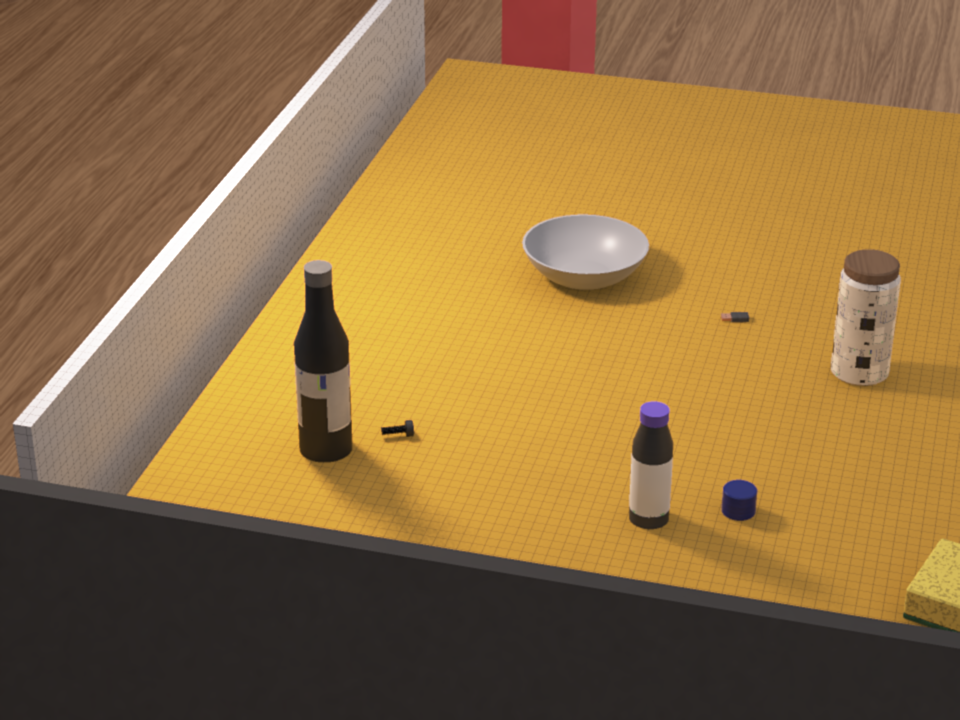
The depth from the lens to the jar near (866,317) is 2.3 metres.
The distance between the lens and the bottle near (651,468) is 2.1 metres.
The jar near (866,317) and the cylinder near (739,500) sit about 0.3 metres from each other.
